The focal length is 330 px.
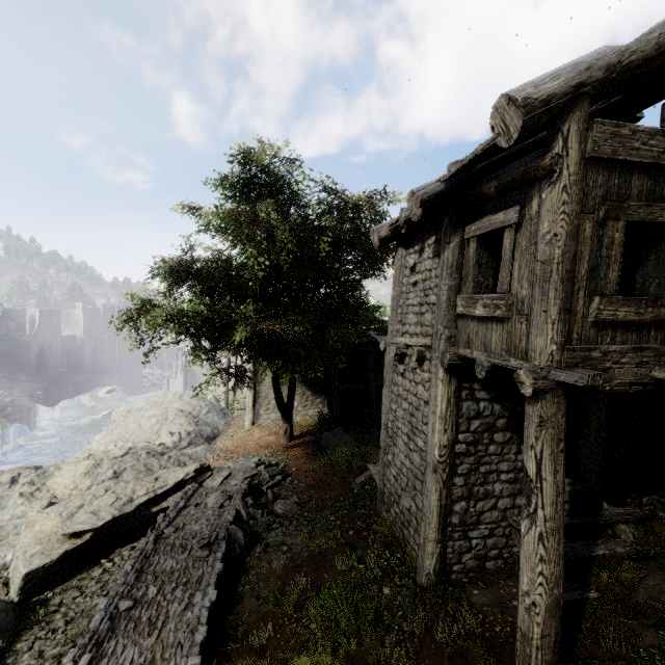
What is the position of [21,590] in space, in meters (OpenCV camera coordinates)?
(-6.89, 5.72, 7.36)

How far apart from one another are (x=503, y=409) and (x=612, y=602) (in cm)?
324

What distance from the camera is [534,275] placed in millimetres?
4215

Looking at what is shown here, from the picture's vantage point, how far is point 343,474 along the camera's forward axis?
12266 millimetres

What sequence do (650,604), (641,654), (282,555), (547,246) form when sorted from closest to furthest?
(547,246), (641,654), (650,604), (282,555)

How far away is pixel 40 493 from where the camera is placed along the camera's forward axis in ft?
36.4

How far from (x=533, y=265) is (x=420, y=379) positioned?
344 cm

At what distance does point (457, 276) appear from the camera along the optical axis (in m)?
6.02

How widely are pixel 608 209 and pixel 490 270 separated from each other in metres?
1.85

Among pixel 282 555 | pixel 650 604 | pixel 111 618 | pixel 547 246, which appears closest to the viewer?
pixel 547 246

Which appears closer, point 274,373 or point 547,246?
point 547,246

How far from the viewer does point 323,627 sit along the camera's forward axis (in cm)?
567

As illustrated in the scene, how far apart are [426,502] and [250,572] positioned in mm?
4426

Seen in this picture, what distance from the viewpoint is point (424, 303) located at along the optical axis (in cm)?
721

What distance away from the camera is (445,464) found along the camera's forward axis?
6.11 m

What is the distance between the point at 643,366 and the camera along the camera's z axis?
13.8 feet

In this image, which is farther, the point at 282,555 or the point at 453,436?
the point at 282,555

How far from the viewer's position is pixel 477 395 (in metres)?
6.29

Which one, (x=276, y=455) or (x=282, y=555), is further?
(x=276, y=455)

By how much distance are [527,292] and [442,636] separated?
5363 millimetres

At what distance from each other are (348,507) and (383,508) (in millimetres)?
1245

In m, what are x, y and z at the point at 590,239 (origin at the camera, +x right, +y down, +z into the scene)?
(3.15, -1.14, 4.06)

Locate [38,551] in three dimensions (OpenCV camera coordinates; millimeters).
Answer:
(-7138, 5319, 8086)
